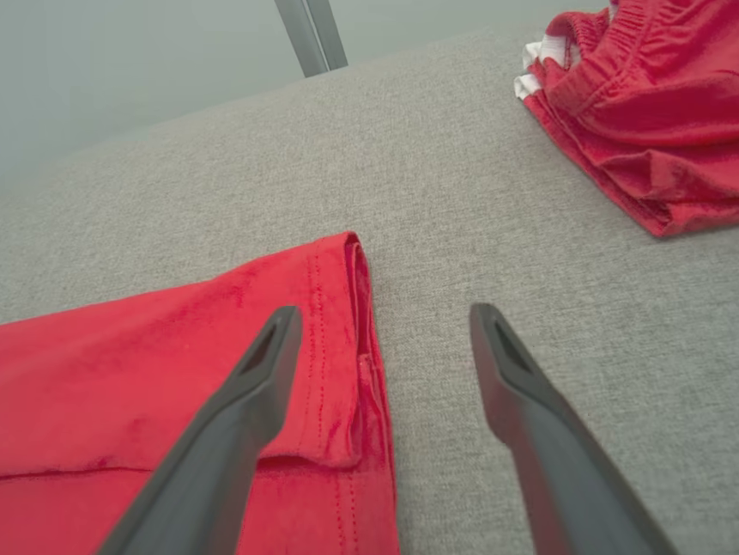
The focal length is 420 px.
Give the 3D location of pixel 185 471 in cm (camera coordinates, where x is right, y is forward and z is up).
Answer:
(-2.8, 6.5, -3.0)

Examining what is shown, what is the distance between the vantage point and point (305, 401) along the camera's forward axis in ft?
0.46

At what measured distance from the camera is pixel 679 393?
0.13 meters

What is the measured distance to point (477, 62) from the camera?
303 millimetres

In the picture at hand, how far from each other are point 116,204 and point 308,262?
0.20m

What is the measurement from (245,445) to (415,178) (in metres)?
0.18

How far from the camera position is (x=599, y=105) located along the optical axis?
178 millimetres

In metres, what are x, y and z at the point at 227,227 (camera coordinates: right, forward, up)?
(-0.083, 0.246, 0.029)

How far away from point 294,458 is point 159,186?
9.37 inches

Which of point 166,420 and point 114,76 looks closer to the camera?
point 166,420

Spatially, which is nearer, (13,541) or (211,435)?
(211,435)

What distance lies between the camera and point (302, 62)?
0.67 meters

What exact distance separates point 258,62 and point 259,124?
1.365 feet

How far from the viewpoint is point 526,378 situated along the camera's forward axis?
0.08 meters

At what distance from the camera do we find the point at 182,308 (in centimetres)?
18.9

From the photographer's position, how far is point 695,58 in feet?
0.64

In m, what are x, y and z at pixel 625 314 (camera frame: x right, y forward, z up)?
(0.093, 0.153, -0.013)

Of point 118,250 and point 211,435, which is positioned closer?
point 211,435

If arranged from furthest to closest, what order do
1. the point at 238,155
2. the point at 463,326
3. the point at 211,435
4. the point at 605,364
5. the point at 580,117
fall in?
the point at 238,155 > the point at 580,117 > the point at 463,326 > the point at 605,364 > the point at 211,435

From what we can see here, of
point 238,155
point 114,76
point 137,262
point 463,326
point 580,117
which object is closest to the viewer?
point 463,326

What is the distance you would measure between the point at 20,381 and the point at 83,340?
0.04 metres

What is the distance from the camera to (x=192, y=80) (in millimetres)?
688

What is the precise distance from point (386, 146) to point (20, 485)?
24.3 centimetres
